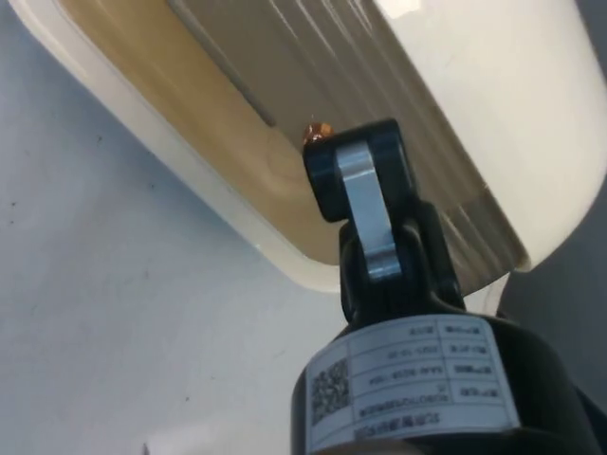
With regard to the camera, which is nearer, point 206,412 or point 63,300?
point 63,300

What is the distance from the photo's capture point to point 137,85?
342 millimetres

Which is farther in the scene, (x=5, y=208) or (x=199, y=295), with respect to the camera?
(x=199, y=295)

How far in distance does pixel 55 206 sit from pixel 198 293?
0.504ft

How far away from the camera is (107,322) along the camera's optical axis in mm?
547

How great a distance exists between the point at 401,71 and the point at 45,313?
42.0cm

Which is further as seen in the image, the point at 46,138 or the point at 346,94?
the point at 46,138

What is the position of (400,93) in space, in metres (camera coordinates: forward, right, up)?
(0.242, 0.040, 0.060)

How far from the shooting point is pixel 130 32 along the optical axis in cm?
43.7

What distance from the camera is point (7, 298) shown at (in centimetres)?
50.7

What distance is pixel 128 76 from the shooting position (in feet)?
1.109

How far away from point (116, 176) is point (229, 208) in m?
0.153

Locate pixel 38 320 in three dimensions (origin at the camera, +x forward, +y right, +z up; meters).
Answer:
(0.525, -0.241, -0.075)

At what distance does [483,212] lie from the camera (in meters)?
0.285

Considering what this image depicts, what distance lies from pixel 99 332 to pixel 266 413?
0.717ft

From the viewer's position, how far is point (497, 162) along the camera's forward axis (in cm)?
26.9

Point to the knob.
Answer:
(318, 129)

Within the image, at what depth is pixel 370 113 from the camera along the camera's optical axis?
249 millimetres
